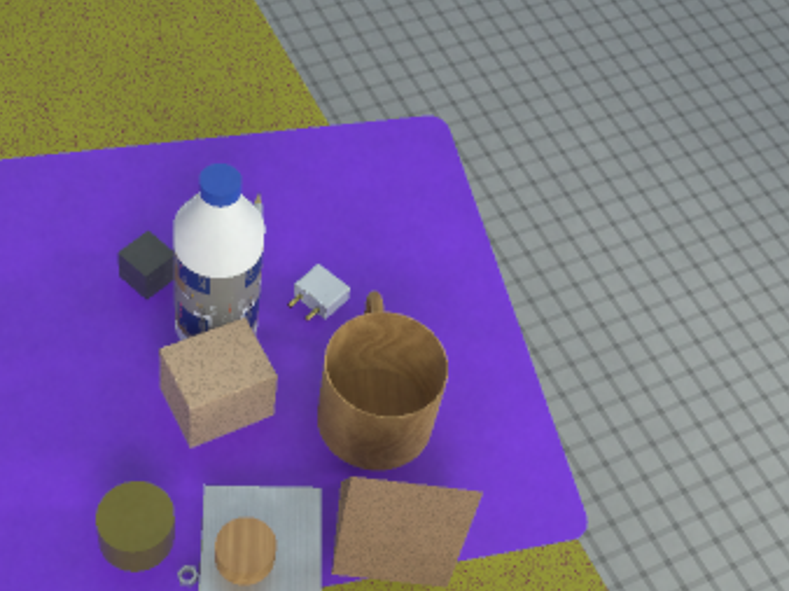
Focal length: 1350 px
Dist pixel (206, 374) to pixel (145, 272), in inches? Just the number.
4.9
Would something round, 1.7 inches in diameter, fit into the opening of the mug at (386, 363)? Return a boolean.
true
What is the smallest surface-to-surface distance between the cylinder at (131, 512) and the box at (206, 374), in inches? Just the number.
2.1
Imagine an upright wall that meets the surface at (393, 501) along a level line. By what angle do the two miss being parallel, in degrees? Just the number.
0
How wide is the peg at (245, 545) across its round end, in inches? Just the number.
1.7
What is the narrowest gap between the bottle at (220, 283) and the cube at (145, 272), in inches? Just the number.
0.8
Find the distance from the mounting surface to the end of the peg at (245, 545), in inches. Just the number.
0.8
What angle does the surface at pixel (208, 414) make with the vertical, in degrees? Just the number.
1
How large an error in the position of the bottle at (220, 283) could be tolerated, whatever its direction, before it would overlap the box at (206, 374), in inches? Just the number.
0.3
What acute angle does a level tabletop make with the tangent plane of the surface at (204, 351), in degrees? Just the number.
0
